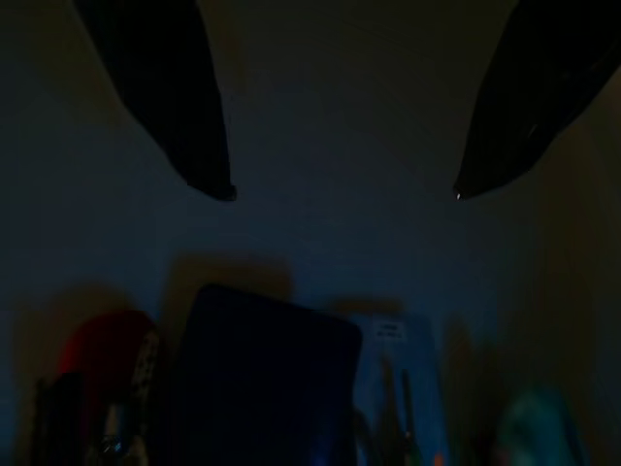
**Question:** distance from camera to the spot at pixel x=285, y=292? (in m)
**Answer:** 0.192 metres

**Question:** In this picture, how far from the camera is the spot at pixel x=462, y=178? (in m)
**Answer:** 0.103 metres

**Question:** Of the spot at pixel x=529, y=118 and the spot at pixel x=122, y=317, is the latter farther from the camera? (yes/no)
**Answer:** yes

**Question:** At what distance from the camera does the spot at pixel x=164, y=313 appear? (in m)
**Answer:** 0.158 metres

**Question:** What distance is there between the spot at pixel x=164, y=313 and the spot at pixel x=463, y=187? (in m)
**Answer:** 0.123 metres

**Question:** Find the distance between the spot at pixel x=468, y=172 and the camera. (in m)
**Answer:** 0.100 metres

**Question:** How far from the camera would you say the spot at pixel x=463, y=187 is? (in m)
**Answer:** 0.104 metres

